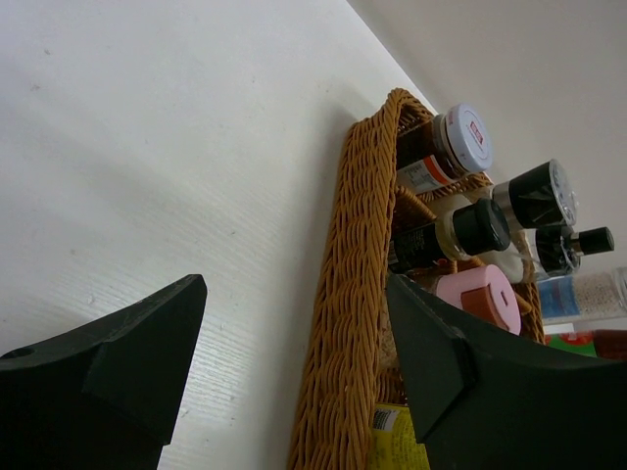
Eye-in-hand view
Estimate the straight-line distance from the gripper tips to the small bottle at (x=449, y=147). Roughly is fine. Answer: 226mm
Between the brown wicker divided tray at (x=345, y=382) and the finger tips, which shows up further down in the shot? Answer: the brown wicker divided tray at (x=345, y=382)
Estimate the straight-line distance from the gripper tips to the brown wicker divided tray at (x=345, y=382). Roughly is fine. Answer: 103mm
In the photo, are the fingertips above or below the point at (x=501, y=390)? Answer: above
